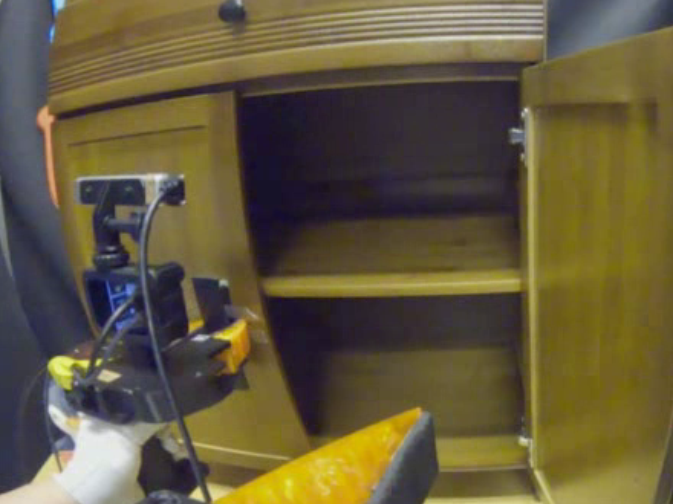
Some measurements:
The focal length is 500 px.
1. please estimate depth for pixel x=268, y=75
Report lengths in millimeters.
422
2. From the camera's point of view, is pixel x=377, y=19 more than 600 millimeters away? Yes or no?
no
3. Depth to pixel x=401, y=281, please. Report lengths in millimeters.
497
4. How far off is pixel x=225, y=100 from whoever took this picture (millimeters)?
441
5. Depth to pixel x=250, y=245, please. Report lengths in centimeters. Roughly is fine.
48
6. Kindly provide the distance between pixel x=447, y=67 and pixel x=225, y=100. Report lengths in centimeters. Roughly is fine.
21
